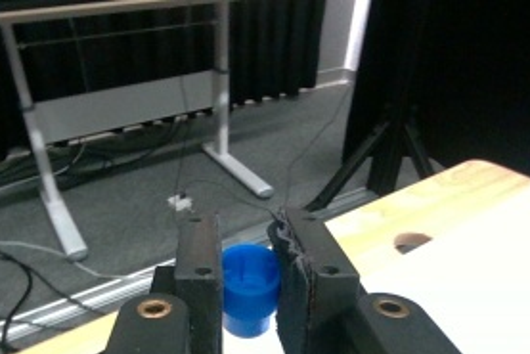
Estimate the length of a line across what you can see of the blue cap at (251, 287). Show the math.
Real size: about 2.2 cm
Edge pixels: (251, 243), (251, 337)
Size in pixels = 337 - 243 = 94 px
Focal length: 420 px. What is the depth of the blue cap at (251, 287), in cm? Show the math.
Distance = focal length * real size / size in pixels = 420 * 2.2 / 94 = 9.8 cm
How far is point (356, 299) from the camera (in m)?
0.07
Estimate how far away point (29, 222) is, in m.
1.53
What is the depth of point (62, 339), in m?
0.34
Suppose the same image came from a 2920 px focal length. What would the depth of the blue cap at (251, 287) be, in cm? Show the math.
Distance = focal length * real size / size in pixels = 2920 * 2.2 / 94 = 68.3 cm
